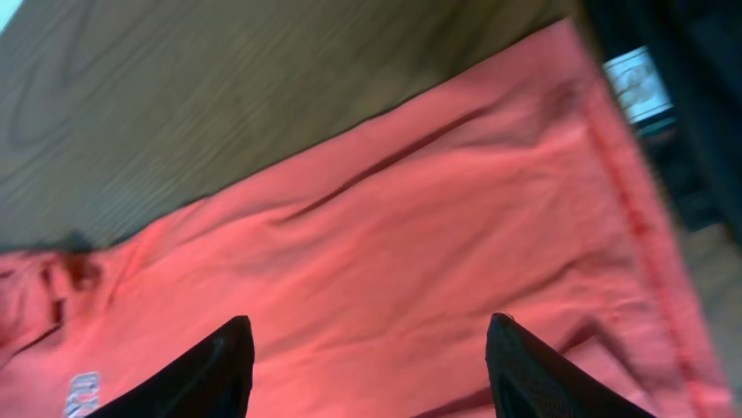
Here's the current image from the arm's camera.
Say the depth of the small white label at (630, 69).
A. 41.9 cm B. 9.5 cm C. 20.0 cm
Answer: C
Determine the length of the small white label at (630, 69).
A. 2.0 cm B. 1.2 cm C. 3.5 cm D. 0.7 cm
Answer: C
